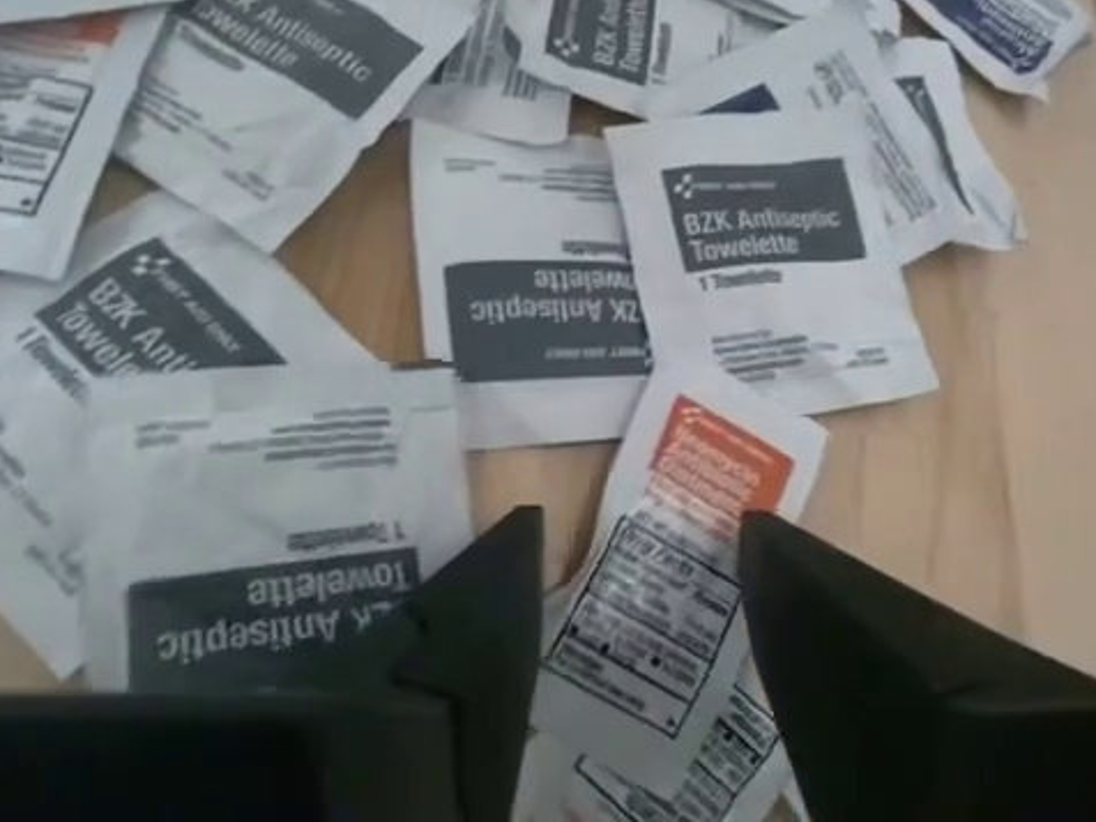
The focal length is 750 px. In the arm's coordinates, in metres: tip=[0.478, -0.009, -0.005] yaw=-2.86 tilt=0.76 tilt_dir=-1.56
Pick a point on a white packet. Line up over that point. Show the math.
White packet: at (173, 302)
Going straight down, the gripper lands at: (630, 543)
Offset right in the image ≈ -0.069 m
Offset up in the image ≈ 0.030 m
Image right, in the arm's axes = (cos(yaw), sin(yaw)) = (cos(-2.86), sin(-2.86)) = (-0.961, -0.278)
Image up, in the arm's axes = (-sin(yaw), cos(yaw)) = (0.278, -0.961)
Move = offset right × image right + offset up × image up = -0.069 × (-0.961, -0.278) + 0.030 × (0.278, -0.961) = (0.075, -0.010) m
Goal = tip + move = (0.478, -0.009) + (0.075, -0.010) = (0.553, -0.019) m
Length of the move = √(0.075² + (-0.010)²) = 0.076 m
Lined up before the move (within 0.02 m)? 0.076 ≥ 0.02, so no
